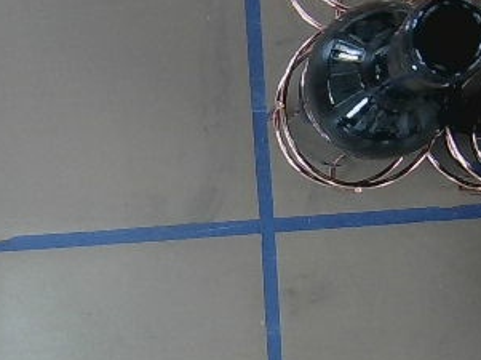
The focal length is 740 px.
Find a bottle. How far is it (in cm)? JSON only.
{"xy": [392, 76], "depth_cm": 28.9}
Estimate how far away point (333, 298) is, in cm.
51.8
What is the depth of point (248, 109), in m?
0.499
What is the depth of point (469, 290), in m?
0.518
